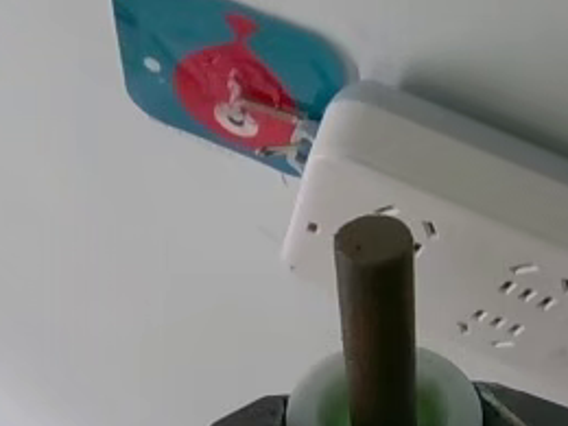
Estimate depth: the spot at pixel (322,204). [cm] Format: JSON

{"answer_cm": 25.1}

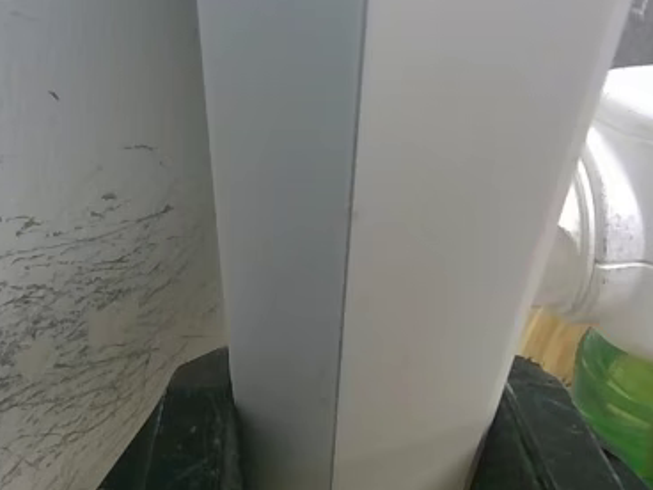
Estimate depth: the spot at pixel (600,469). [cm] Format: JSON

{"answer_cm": 6.5}

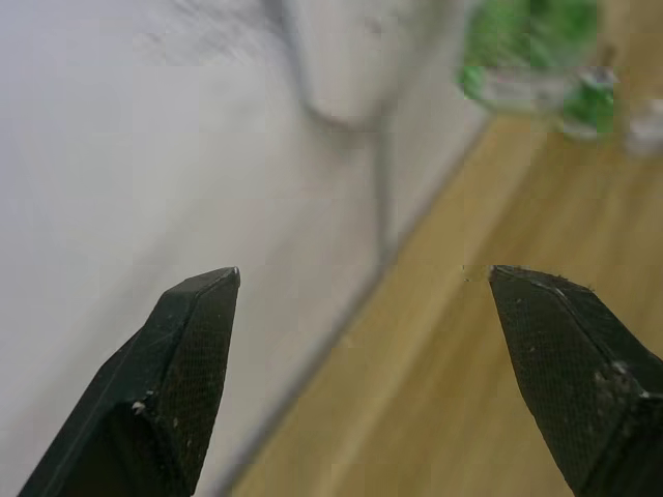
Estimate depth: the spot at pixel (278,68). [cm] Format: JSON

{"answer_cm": 16.0}

